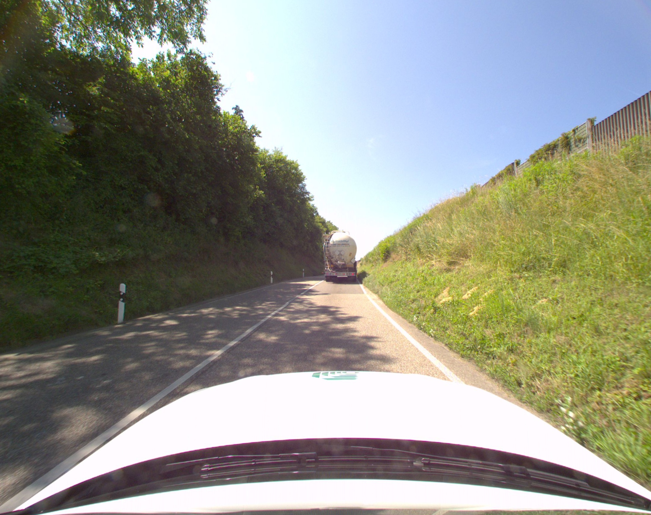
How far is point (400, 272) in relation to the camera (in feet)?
40.7

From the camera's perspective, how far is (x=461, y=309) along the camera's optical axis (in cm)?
627

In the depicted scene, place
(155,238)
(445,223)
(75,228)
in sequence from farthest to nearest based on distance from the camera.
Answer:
(155,238), (445,223), (75,228)

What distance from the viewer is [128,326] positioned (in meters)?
7.22

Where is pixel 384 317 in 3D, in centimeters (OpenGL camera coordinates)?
(160, -157, -770)

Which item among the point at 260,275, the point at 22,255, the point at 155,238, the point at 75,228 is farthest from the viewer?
the point at 260,275

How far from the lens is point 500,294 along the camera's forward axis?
5909 mm

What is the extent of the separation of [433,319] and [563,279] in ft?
8.69

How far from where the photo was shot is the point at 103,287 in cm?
887

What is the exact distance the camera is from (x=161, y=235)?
13303 millimetres

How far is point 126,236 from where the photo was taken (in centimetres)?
1083

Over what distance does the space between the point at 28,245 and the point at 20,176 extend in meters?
1.77

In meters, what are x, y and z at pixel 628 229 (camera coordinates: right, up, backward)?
(5.07, 0.46, -4.77)

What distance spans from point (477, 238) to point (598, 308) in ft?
16.4

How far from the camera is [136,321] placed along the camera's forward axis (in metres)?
7.79

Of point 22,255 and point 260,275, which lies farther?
point 260,275

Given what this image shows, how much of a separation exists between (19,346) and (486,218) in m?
12.3

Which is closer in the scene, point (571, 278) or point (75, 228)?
point (571, 278)

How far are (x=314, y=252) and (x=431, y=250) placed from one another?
42833mm

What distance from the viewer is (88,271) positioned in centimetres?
888

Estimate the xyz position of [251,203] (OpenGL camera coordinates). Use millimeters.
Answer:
(-6472, 4625, -25732)

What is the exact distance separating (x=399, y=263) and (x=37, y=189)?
1332 cm

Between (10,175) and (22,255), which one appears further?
(10,175)
